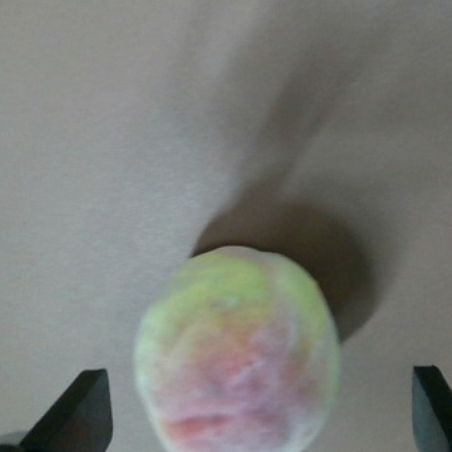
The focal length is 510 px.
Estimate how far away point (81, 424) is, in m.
0.128
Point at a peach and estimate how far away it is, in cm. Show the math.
Pixel: (237, 346)
Endpoints: (140, 392), (335, 327)
Size in pixels = √((335 − 140)² + (392 − 327)²) = 206 px
Actual size ≈ 6.7 cm
Depth = focal length × actual size ÷ size in pixels = 510 × 6.7 ÷ 206 = 16.6 cm
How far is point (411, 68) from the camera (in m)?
0.169
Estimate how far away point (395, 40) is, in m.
0.167
